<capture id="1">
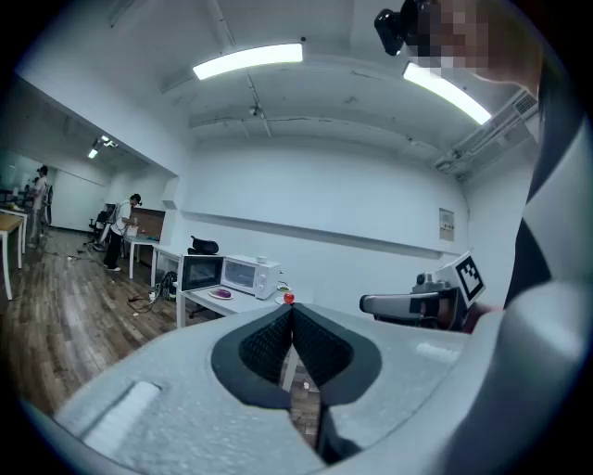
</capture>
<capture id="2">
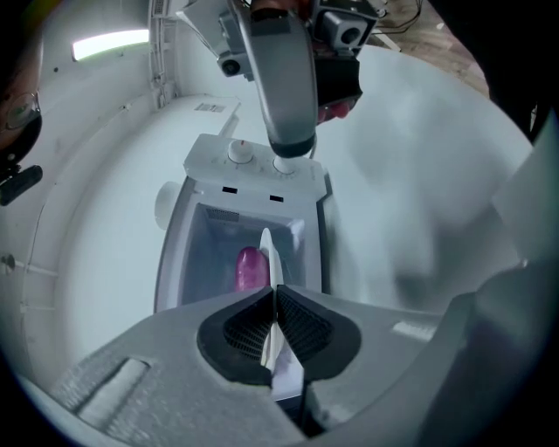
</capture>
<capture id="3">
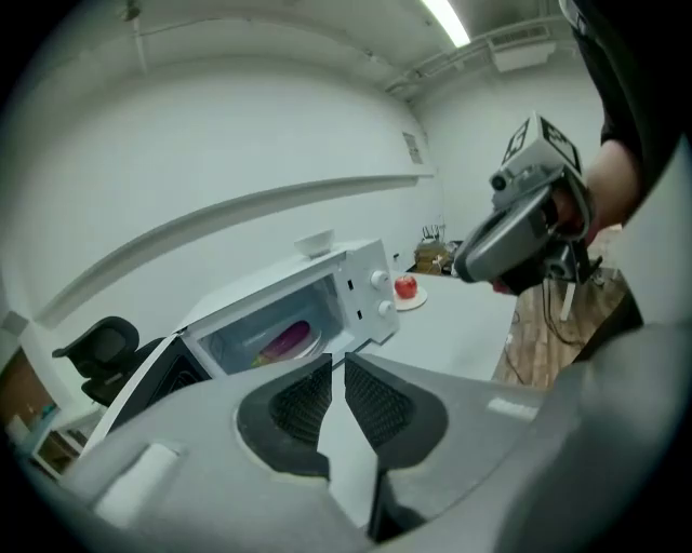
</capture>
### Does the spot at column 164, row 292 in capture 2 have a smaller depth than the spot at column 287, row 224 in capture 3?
Yes

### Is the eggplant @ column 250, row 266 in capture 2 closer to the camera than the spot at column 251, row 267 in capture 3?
Yes

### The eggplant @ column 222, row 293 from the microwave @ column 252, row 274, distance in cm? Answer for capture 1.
28 cm

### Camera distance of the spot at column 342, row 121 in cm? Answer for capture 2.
22 cm

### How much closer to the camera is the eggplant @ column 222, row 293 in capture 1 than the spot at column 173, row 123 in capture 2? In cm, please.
68 cm

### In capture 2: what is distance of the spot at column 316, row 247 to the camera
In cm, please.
22 cm

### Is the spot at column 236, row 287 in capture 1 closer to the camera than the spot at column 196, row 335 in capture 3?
No

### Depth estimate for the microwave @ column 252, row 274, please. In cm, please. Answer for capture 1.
108 cm

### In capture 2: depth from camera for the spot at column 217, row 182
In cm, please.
20 cm

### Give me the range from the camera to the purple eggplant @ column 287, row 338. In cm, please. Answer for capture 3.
39 cm

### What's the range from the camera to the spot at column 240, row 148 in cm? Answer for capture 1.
229 cm

